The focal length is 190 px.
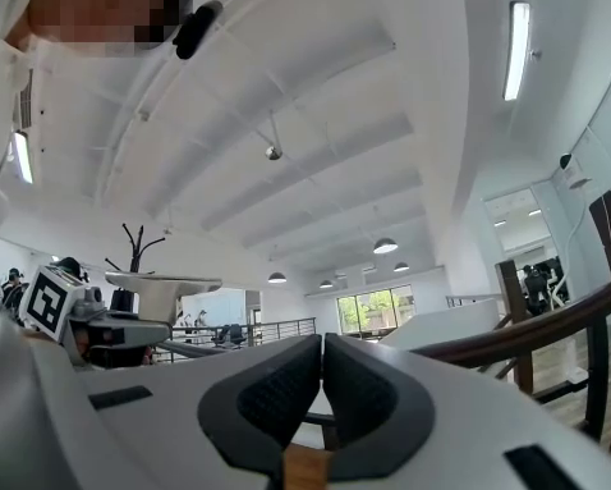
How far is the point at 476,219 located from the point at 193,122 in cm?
433.7

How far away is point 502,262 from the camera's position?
1.21 meters

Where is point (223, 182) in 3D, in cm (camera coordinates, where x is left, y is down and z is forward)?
(167.2, -124.1, 369.6)

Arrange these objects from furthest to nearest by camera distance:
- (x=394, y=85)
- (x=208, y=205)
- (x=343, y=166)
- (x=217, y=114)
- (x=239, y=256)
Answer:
(x=239, y=256), (x=208, y=205), (x=343, y=166), (x=217, y=114), (x=394, y=85)

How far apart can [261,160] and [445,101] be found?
2.90m

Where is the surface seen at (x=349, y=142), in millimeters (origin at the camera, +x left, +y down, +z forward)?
(-703, -1706, 2926)

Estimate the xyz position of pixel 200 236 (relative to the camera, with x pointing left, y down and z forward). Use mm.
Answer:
(2877, -233, 5031)

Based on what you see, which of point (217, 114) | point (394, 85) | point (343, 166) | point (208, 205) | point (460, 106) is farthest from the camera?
point (208, 205)

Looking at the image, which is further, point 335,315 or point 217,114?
point 335,315

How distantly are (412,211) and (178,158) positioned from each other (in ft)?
17.70

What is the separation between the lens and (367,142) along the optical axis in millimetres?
2871

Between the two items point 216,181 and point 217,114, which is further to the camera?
point 216,181

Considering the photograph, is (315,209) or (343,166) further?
(315,209)

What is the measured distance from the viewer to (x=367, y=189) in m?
4.04

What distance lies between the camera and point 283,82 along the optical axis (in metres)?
1.92

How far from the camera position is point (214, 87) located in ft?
6.25

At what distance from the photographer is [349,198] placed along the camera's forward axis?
4331mm

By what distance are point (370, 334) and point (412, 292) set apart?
6.667 feet

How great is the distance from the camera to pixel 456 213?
219.2 cm

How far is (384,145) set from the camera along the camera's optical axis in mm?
2895

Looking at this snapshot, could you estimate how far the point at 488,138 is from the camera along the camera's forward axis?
3.397 ft

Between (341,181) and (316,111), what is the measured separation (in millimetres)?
1638

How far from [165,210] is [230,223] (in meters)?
1.64
